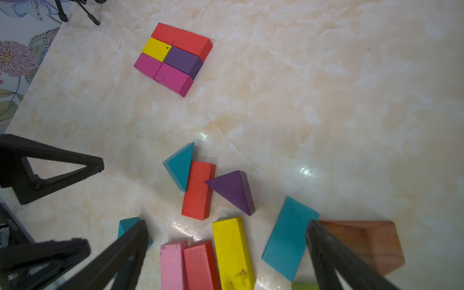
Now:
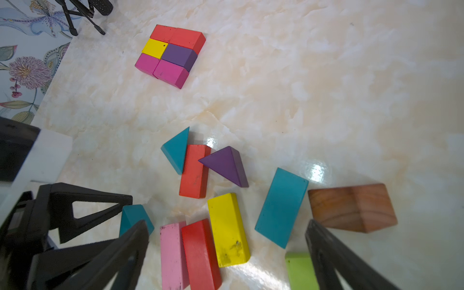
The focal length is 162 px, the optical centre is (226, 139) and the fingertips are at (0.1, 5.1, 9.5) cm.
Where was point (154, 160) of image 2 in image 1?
[154, 171]
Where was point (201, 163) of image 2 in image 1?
[206, 185]
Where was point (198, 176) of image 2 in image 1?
[202, 197]
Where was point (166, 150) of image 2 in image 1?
[168, 165]
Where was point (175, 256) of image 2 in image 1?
[177, 279]
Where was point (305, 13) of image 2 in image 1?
[321, 31]
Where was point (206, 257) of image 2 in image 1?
[210, 283]
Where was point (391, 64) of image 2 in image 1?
[406, 98]
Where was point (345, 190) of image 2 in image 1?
[358, 230]
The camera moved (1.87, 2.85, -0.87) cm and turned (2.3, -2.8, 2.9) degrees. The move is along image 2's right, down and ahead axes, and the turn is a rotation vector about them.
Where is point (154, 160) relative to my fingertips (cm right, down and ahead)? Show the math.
Match in image 1: (154, 171)
Lens distortion: small
Without the rotation = (154, 171) rotated by (-2.3, 2.8, -2.9) degrees = (165, 180)
Shift in y = 180 - 160 = 20 px
Pixels from centre = 180 - 139 = 41 px
Depth = (focal length * move down - pixels from centre * move ahead) / shift = (162 * 2.85 - 41 * (-0.87)) / 20 = (461.7 - (-35.67)) / 20 = 497.37 / 20 = 24.9 cm
Right of the camera = (x - centre x) * depth / focal length = (154 - 226) * 24.9 / 162 = -11.1 cm
Down from the camera = (y - centre y) * depth / focal length = (160 - 139) * 24.9 / 162 = 3.2 cm
Offset = (right, down, depth) - fingertips = (-11.1, 3.2, 24.9) - (0.1, 5.1, 9.5) = (-11.2, -1.9, 15.4) cm
Between the fingers? no
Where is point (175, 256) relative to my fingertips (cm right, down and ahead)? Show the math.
Match in image 1: (177, 279)
Lens distortion: small
Without the rotation = (177, 279) rotated by (-2.3, 2.8, -2.9) degrees = (191, 291)
Shift in y = 291 - 256 = 35 px
Pixels from centre = 291 - 139 = 152 px
Depth = (focal length * move down - pixels from centre * move ahead) / shift = (162 * 2.85 - 152 * (-0.87)) / 35 = (461.7 - (-132.24)) / 35 = 593.94 / 35 = 17.0 cm
Right of the camera ≈ -5.3 cm
Down from the camera ≈ 11.5 cm
Offset = (right, down, depth) - fingertips = (-5.3, 11.5, 17.0) - (0.1, 5.1, 9.5) = (-5.4, 6.4, 7.5) cm
Between the fingers? no
